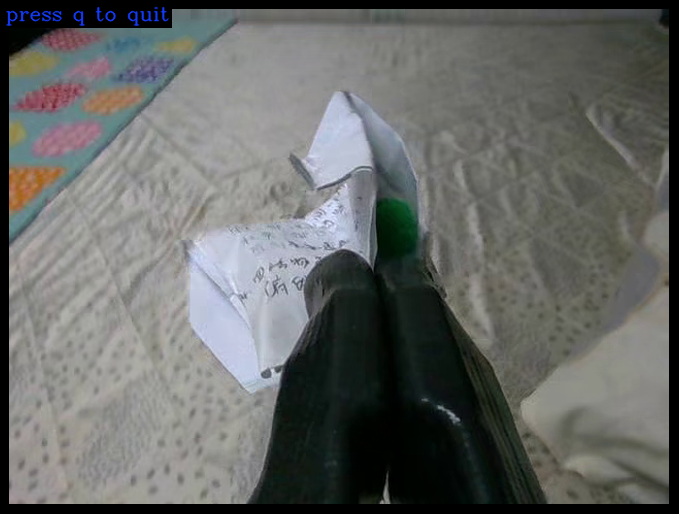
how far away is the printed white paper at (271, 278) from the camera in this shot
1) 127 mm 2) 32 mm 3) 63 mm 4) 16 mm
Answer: 1
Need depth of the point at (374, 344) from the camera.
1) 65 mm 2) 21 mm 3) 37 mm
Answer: 1
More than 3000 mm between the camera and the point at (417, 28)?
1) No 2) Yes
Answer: 1
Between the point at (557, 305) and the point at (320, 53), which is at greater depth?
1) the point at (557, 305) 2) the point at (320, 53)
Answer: 2
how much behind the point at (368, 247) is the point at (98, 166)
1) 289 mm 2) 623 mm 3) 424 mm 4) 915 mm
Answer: 2
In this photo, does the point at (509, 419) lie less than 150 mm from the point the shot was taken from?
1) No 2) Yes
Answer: 2
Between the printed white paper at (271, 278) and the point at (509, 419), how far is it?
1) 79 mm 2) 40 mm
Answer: 1
